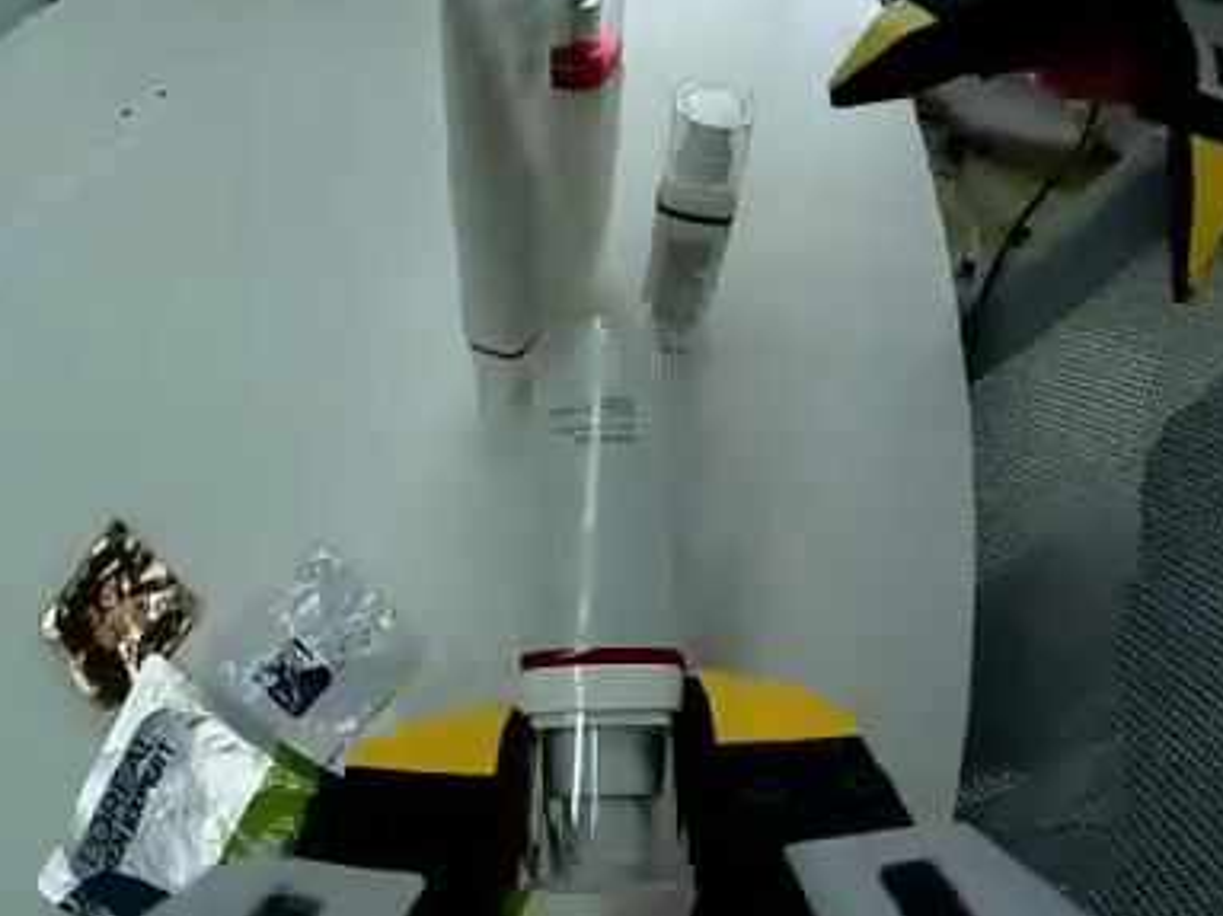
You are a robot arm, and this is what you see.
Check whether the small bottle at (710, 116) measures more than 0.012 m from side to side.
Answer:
yes
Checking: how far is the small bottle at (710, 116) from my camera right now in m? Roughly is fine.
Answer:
0.21 m
